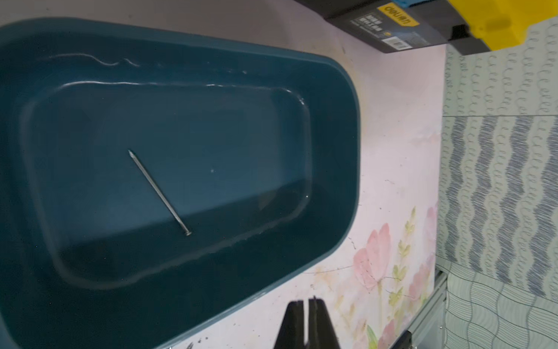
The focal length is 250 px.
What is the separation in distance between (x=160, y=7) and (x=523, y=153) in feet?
2.087

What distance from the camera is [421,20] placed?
226mm

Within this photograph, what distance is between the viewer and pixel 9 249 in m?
0.132

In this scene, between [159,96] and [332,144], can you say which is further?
[332,144]

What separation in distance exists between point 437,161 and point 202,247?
50.3 centimetres

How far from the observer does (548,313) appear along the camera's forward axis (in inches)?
18.83

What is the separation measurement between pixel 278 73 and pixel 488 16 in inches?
6.97

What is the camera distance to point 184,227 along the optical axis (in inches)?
8.41

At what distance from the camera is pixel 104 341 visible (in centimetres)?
15.2

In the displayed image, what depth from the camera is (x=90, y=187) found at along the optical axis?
0.177m

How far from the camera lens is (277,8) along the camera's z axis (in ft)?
0.784

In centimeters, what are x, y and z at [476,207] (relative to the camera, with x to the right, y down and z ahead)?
(46.7, 7.4, 54.9)

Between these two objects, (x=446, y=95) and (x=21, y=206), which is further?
(x=446, y=95)

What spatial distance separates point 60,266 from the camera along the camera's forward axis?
0.170m

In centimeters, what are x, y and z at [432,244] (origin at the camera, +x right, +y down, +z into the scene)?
(36.1, 15.4, 55.6)

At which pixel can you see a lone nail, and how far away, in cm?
(159, 191), 20.0 cm

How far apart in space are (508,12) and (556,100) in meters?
0.379

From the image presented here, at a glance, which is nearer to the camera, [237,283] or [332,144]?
[237,283]
